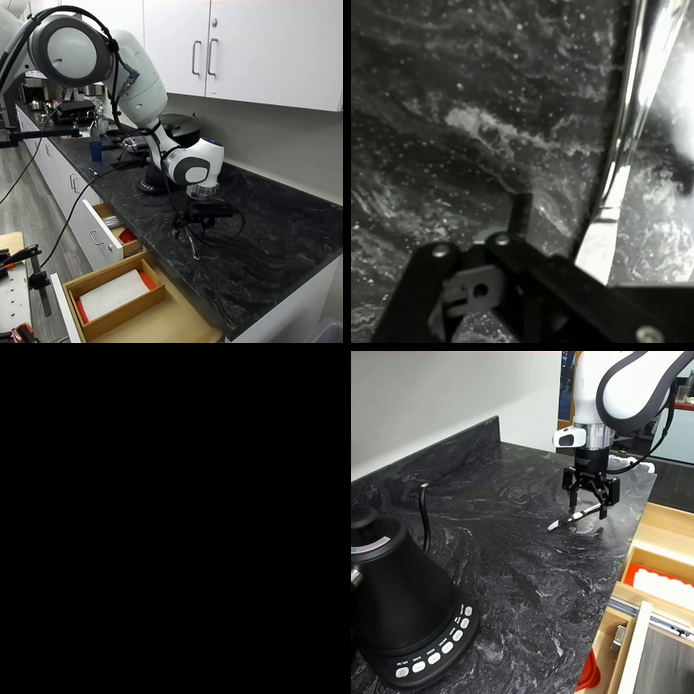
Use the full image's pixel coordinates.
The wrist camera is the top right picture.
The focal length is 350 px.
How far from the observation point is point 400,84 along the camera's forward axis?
0.457 ft

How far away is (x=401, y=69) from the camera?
137mm

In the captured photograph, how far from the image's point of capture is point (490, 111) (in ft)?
0.475

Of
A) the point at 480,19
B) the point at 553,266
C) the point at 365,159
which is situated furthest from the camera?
the point at 365,159

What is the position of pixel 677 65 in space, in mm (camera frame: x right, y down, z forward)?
(65, -44, 139)

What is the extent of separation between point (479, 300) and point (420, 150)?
0.220 ft

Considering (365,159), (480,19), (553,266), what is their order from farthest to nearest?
(365,159) → (480,19) → (553,266)

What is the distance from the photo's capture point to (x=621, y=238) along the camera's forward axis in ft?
0.569

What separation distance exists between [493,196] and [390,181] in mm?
43

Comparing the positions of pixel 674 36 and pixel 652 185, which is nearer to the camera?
pixel 674 36

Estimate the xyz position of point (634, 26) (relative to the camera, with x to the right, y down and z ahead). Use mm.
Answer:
(43, -56, 131)

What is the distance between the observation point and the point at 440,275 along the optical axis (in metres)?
0.099

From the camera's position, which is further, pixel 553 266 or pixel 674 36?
pixel 674 36

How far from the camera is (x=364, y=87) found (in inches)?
5.49

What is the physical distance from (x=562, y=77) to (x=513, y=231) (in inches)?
2.52

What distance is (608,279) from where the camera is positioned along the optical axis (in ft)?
0.603

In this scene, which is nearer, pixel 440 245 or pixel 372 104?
pixel 440 245

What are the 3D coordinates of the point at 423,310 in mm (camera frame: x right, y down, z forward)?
(-23, 33, 87)

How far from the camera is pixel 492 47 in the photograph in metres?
0.135

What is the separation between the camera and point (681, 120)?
149 millimetres

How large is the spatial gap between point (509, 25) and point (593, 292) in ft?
0.326

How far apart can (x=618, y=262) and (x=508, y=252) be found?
9.2 centimetres

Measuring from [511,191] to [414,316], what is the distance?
8.1 centimetres
